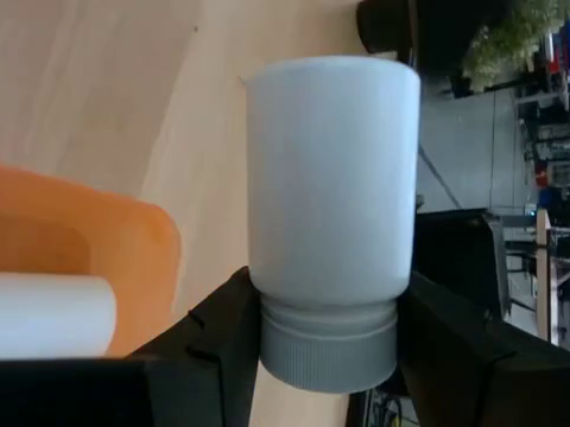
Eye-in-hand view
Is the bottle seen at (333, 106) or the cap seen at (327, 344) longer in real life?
bottle
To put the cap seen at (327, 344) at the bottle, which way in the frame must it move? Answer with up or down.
up
